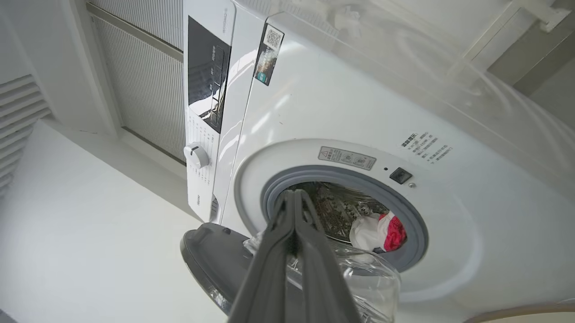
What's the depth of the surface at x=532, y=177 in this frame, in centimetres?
Maybe 21.5 centimeters.
